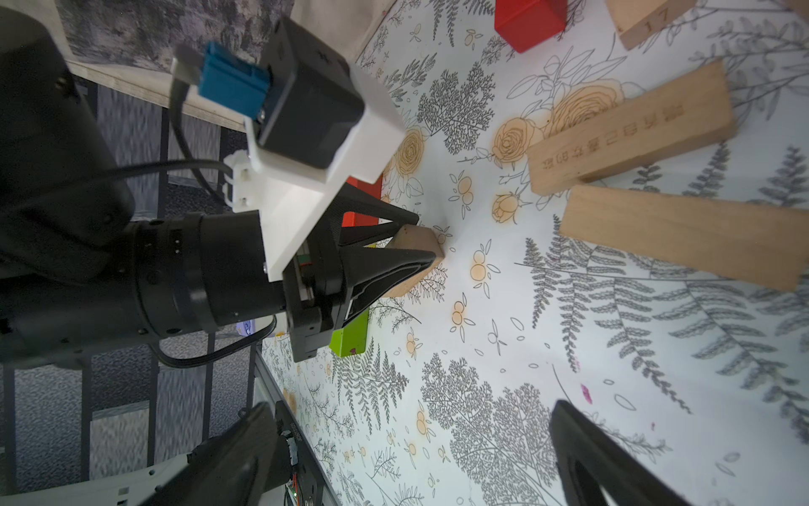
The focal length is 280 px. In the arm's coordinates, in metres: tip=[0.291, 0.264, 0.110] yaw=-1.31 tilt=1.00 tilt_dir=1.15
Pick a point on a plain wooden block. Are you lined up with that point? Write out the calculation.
Plain wooden block: pixel (743, 241)
Where the gripper would land if lowered vertically: (550, 365)
Offset right in the picture ≈ 0.075 m
Offset up in the picture ≈ 0.056 m
Picture right, in the arm's axes = (cos(yaw), sin(yaw)) = (cos(-1.31), sin(-1.31)) = (0.258, -0.966)
Picture up, in the arm's axes = (-sin(yaw), cos(yaw)) = (0.966, 0.258)
Move = offset right · picture right + offset up · picture up = 0.075 · (0.258, -0.966) + 0.056 · (0.966, 0.258) = (0.073, -0.058) m
New position = tip + move = (0.291, 0.264) + (0.073, -0.058) = (0.364, 0.206) m
Length of the move = √(0.073² + (-0.058)²) = 0.093 m
Lined up (within 0.02 m)? 0.093 ≥ 0.02, so no
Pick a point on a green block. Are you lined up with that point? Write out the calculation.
Green block: pixel (349, 338)
Where the gripper would land if lowered vertically: (550, 365)
Offset right in the picture ≈ -0.195 m
Offset up in the picture ≈ -0.011 m (as if seen from straight overhead; perspective puts the point's pixel above the landing spot)
Picture right, in the arm's axes = (cos(yaw), sin(yaw)) = (cos(-1.31), sin(-1.31)) = (0.258, -0.966)
Picture up, in the arm's axes = (-sin(yaw), cos(yaw)) = (0.966, 0.258)
Move = offset right · picture right + offset up · picture up = -0.195 · (0.258, -0.966) + (-0.011) · (0.966, 0.258) = (-0.061, 0.186) m
New position = tip + move = (0.291, 0.264) + (-0.061, 0.186) = (0.230, 0.450) m
Length of the move = √((-0.061)² + 0.186²) = 0.196 m
Lined up (within 0.02 m)? 0.196 ≥ 0.02, so no
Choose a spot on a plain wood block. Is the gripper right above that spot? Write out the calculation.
Plain wood block: pixel (641, 18)
Where the gripper would land if lowered vertically: (550, 365)
Offset right in the picture ≈ 0.053 m
Offset up in the picture ≈ 0.148 m
Picture right, in the arm's axes = (cos(yaw), sin(yaw)) = (cos(-1.31), sin(-1.31)) = (0.258, -0.966)
Picture up, in the arm's axes = (-sin(yaw), cos(yaw)) = (0.966, 0.258)
Move = offset right · picture right + offset up · picture up = 0.053 · (0.258, -0.966) + 0.148 · (0.966, 0.258) = (0.157, -0.013) m
New position = tip + move = (0.291, 0.264) + (0.157, -0.013) = (0.448, 0.251) m
Length of the move = √(0.157² + (-0.013)²) = 0.158 m
Lined up (within 0.02 m)? 0.158 ≥ 0.02, so no
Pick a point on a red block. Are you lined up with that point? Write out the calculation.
Red block: pixel (529, 22)
Where the gripper would land if lowered vertically: (550, 365)
Offset right in the picture ≈ 0.006 m (as if seen from straight overhead; perspective puts the point's pixel left of the landing spot)
Offset up in the picture ≈ 0.175 m
Picture right, in the arm's axes = (cos(yaw), sin(yaw)) = (cos(-1.31), sin(-1.31)) = (0.258, -0.966)
Picture up, in the arm's axes = (-sin(yaw), cos(yaw)) = (0.966, 0.258)
Move = offset right · picture right + offset up · picture up = 0.006 · (0.258, -0.966) + 0.175 · (0.966, 0.258) = (0.171, 0.039) m
New position = tip + move = (0.291, 0.264) + (0.171, 0.039) = (0.462, 0.303) m
Length of the move = √(0.171² + 0.039²) = 0.175 m
Lined up (within 0.02 m)? 0.175 ≥ 0.02, so no
